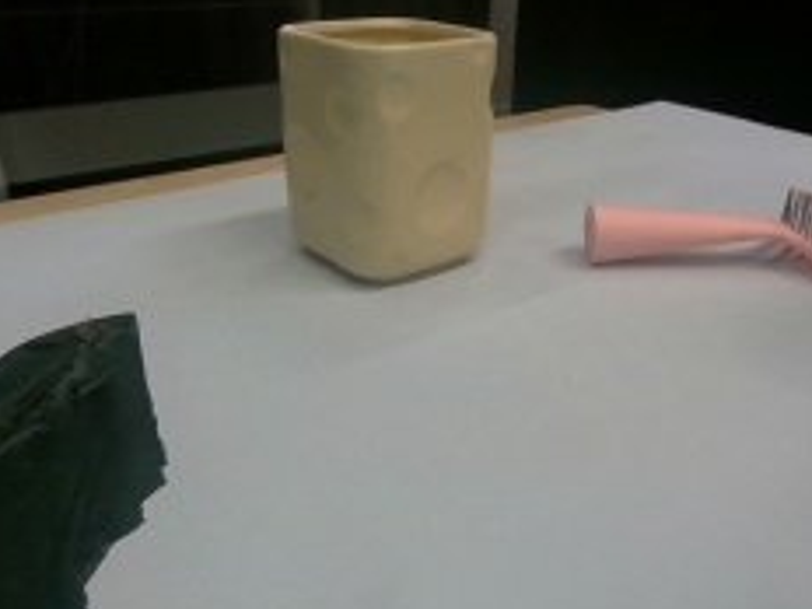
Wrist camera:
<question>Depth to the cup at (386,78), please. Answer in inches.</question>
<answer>12.3 in</answer>
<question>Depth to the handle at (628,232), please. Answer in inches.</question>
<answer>15.0 in</answer>
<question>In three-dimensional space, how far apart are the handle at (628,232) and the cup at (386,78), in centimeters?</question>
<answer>14.6 cm</answer>
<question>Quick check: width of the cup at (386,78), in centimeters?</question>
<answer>9.6 cm</answer>
